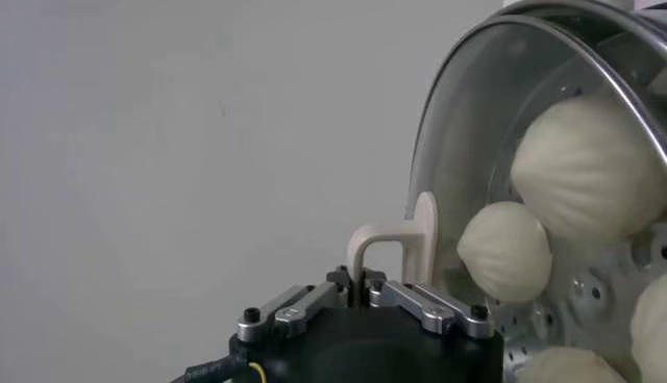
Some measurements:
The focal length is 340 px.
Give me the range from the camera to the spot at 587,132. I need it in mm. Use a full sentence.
The estimated depth of the spot at 587,132 from the camera is 159 mm.
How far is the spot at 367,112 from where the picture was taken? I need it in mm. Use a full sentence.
Looking through the camera, the spot at 367,112 is about 511 mm away.
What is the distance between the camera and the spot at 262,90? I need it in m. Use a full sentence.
From the lens, the spot at 262,90 is about 0.504 m away.
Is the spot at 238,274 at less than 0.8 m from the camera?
yep
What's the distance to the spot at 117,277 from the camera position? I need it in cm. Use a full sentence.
Relative to the camera, the spot at 117,277 sits at a depth of 54.4 cm.
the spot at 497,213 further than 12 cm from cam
yep
